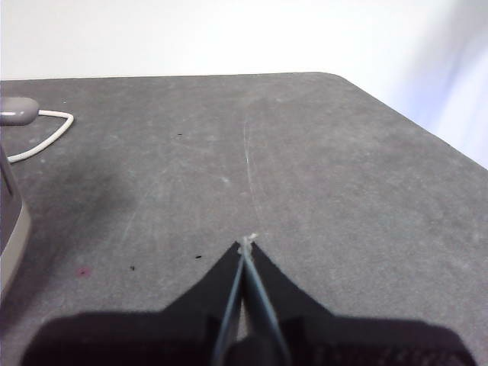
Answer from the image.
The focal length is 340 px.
how far to the toaster located at x=9, y=221 from the fingertips
A) 20.0 cm B) 4.5 cm C) 9.5 cm
A) 20.0 cm
